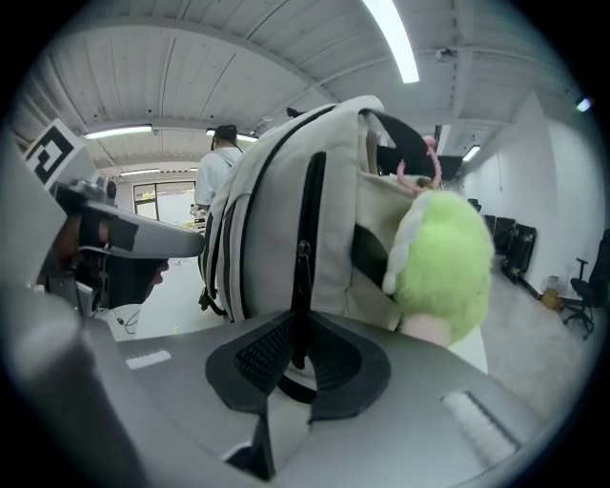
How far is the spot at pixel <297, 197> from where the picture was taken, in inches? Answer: approximately 3.9 inches
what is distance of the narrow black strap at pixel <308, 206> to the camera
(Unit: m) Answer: approximately 0.094 metres
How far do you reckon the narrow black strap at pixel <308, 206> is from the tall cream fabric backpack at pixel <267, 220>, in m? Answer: approximately 0.038 metres
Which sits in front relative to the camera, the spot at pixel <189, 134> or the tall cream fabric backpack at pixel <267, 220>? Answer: the tall cream fabric backpack at pixel <267, 220>
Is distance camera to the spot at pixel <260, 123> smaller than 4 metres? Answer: yes
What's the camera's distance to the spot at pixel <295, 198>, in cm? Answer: approximately 9.9 centimetres
